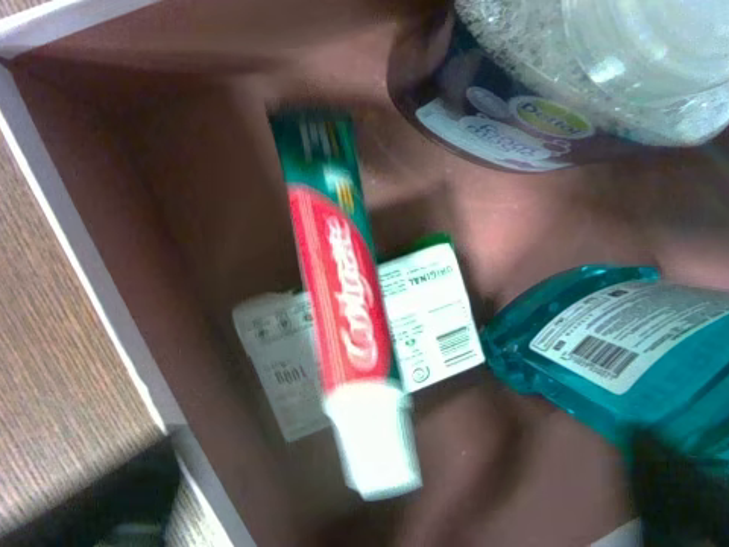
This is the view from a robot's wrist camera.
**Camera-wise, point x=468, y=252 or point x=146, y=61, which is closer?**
point x=146, y=61

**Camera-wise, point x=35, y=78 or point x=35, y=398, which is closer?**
point x=35, y=78

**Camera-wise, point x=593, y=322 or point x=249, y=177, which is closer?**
point x=593, y=322

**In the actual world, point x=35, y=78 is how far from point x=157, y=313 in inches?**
2.6

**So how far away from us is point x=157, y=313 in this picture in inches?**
5.7

